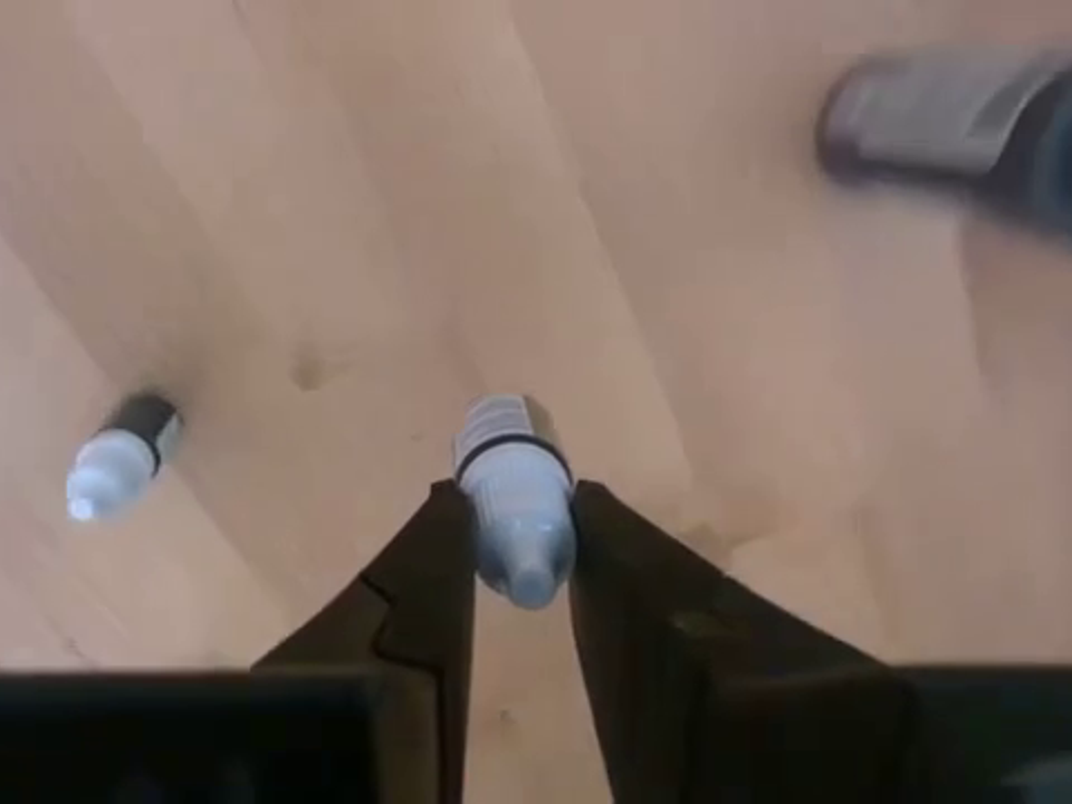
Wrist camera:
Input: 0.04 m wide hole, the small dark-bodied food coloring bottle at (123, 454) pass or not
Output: yes
